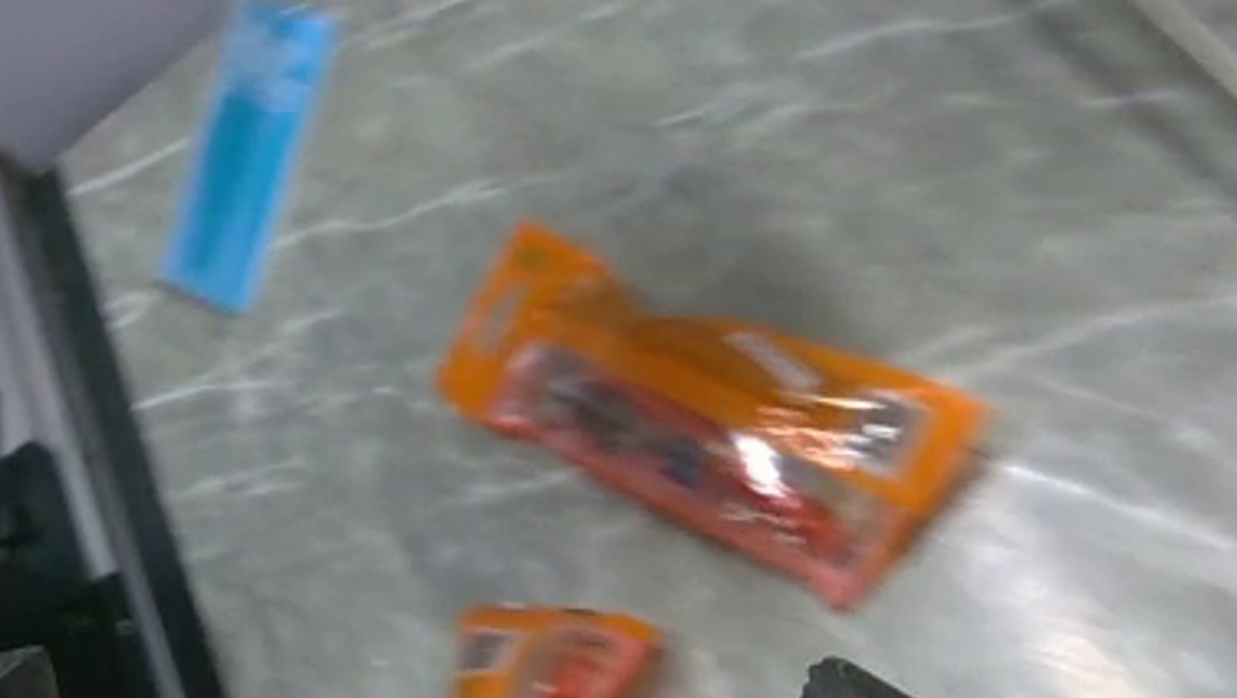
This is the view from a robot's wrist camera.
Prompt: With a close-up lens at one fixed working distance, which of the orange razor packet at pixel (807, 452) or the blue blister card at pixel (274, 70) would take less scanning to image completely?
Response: the blue blister card

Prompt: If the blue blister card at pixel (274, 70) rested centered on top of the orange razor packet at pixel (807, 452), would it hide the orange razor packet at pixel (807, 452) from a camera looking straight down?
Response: no

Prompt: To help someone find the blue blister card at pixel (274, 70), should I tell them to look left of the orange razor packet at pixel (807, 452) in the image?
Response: yes

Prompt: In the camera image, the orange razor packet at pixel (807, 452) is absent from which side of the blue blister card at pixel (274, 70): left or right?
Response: left

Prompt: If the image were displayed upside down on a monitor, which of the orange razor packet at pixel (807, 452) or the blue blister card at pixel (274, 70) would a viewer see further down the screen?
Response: the blue blister card

